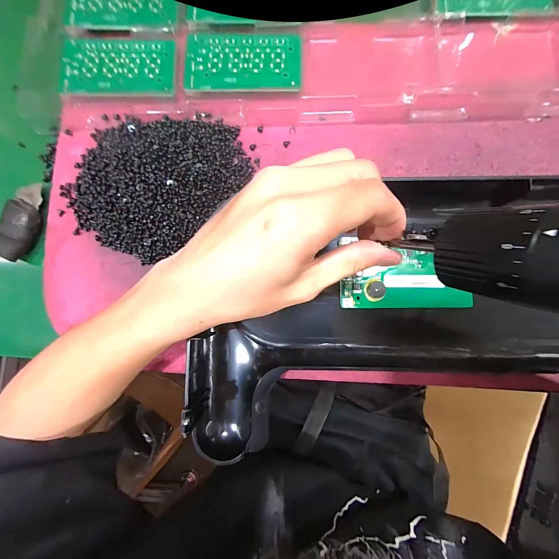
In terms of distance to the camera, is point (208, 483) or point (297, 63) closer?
point (297, 63)

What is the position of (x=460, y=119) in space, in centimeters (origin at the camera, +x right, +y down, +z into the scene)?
(16.4, -14.5, 23.5)

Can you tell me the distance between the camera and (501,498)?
0.430m

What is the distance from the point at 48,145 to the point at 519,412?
73.3 centimetres

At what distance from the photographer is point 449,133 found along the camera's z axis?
236mm

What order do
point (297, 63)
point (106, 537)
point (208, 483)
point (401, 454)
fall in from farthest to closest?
point (401, 454)
point (208, 483)
point (297, 63)
point (106, 537)

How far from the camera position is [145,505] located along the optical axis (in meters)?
0.227

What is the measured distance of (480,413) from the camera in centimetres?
48.5

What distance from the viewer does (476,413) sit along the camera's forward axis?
49.0cm

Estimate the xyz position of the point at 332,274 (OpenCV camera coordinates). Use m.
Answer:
(0.029, -0.003, 0.141)

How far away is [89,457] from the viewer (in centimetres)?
21.5

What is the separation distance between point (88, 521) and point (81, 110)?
34.0 cm

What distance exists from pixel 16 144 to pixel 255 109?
23.0 cm

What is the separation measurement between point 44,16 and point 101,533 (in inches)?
17.67

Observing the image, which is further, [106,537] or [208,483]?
[208,483]

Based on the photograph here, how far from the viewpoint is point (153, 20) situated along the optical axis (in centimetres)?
24.4

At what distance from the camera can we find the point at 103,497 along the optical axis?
210 millimetres

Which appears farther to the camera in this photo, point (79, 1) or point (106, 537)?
point (79, 1)

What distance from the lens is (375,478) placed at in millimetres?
333

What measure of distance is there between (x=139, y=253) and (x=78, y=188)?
82 mm

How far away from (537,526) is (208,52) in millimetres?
1084

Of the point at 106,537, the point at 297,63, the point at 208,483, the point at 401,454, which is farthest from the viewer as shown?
the point at 401,454

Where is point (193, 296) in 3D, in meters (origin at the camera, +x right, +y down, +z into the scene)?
(-0.047, 0.009, 0.142)
